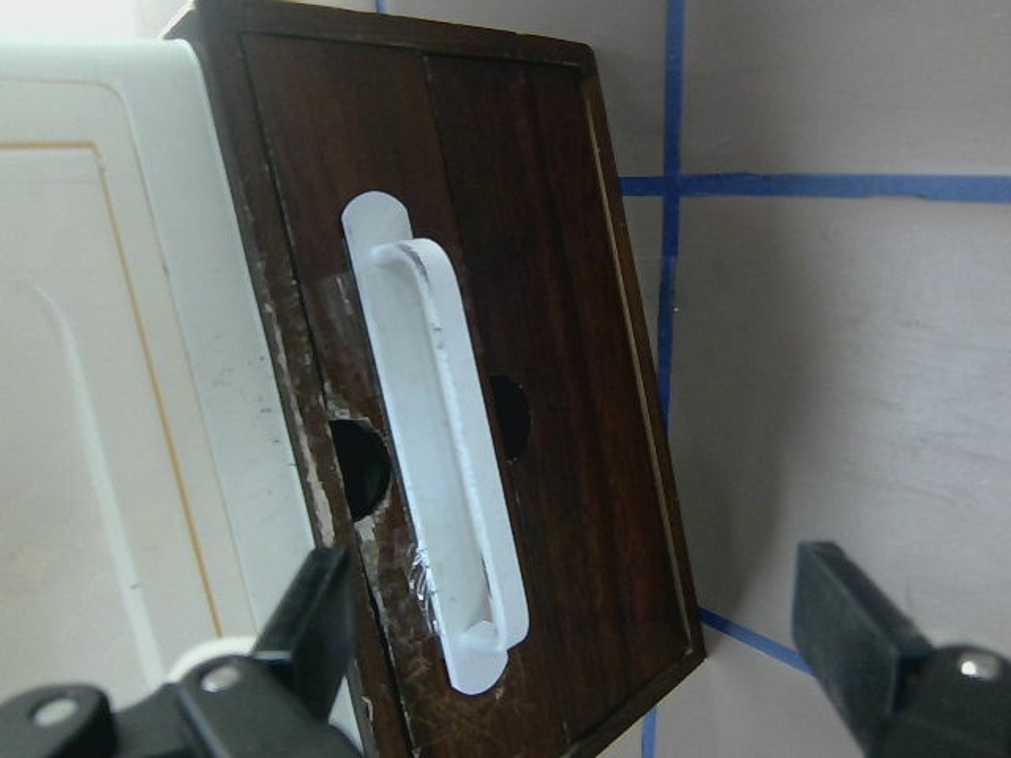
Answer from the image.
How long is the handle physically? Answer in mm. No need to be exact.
201 millimetres

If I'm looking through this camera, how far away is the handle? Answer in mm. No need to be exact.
286 millimetres

